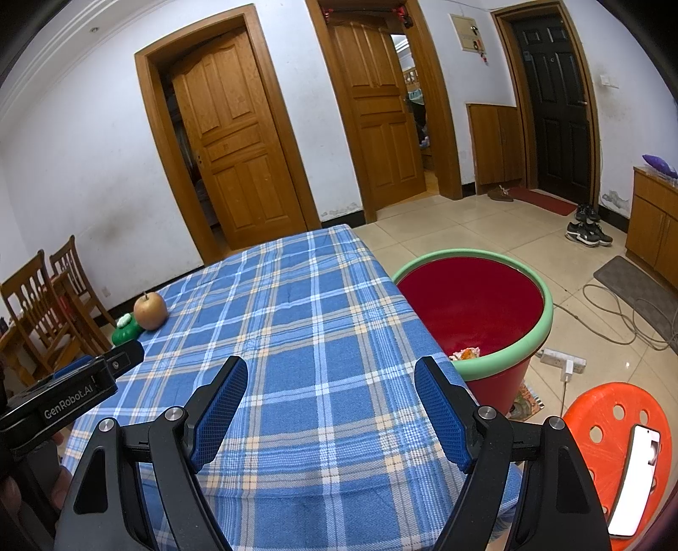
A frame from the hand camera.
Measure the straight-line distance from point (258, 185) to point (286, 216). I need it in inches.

Close to 14 in.

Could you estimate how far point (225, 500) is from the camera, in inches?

6 in or so.

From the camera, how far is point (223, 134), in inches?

Maybe 69 in.

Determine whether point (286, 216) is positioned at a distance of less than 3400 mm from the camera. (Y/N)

Y.

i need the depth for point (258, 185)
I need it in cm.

Close to 200 cm.

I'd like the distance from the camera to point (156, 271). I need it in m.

That's 1.84 m.

